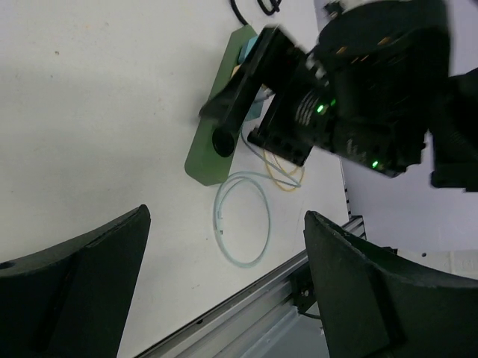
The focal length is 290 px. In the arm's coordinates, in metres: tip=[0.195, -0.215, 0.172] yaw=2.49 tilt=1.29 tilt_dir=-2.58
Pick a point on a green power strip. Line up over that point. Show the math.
Green power strip: at (205, 165)
Where the gripper would land: (86, 228)
Error right in the image ≈ 0.106 m
Error up in the image ≈ 0.075 m
Image right, in the arm's axes = (cos(yaw), sin(yaw)) = (cos(2.49), sin(2.49)) = (-0.795, 0.606)
Image up, in the arm's axes = (-sin(yaw), cos(yaw)) = (-0.606, -0.795)
Move = error right × image right + error up × image up = 0.106 × (-0.795, 0.606) + 0.075 × (-0.606, -0.795) = (-0.130, 0.005) m
New position = tip + move = (0.195, -0.215) + (-0.130, 0.005) = (0.065, -0.210) m
Length of the move = √((-0.130)² + 0.005²) = 0.130 m
Lined up before moving (within 0.02 m)? 0.130 ≥ 0.02, so no
